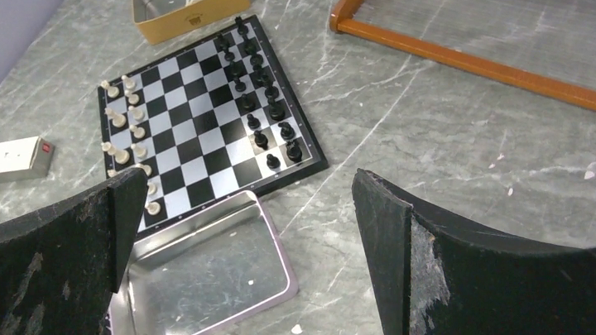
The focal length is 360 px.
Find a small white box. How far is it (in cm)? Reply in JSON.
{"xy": [13, 160], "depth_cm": 53.3}
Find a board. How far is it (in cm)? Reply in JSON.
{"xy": [205, 159], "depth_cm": 46.7}
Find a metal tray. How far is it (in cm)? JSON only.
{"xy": [210, 273], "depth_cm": 41.1}
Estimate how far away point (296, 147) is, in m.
0.436
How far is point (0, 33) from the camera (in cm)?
68.3
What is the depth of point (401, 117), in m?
0.440
